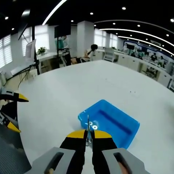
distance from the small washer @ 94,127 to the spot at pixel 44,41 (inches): 183.6
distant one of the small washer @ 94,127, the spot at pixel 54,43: spot at pixel 54,43
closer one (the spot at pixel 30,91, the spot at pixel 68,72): spot at pixel 30,91
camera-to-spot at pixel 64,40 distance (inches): 61.0
